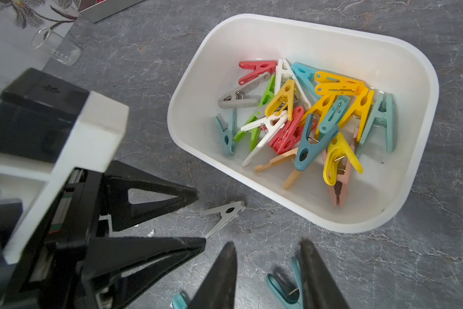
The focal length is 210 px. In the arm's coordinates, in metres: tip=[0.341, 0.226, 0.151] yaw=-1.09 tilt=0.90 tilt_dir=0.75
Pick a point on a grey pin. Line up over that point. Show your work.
Grey pin: pixel (223, 213)
Spot straight below the gripper: (306, 241)
Gap right in the picture ≈ -0.096 m
Gap up in the picture ≈ 0.025 m
Picture right, in the arm's axes = (cos(yaw), sin(yaw)) = (cos(-1.09), sin(-1.09)) = (0.462, -0.887)
Picture up, in the arm's axes = (-sin(yaw), cos(yaw)) = (0.887, 0.462)
Move = gap right × picture right + gap up × picture up = -0.096 × (0.462, -0.887) + 0.025 × (0.887, 0.462) = (-0.022, 0.097) m
New position = tip + move = (0.341, 0.226) + (-0.022, 0.097) = (0.319, 0.323) m
Distance to move = √((-0.022)² + 0.097²) = 0.099 m
Lined up before the move (within 0.02 m)? 0.099 ≥ 0.02, so no
